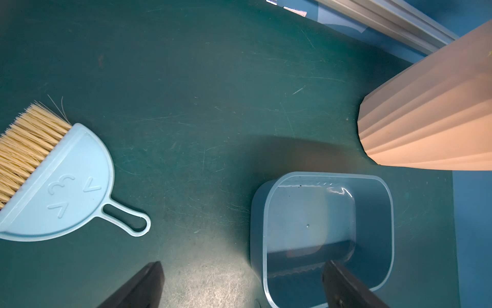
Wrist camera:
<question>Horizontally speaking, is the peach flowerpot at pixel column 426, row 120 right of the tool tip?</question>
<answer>yes</answer>
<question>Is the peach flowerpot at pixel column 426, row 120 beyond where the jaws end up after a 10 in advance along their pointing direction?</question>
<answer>no</answer>
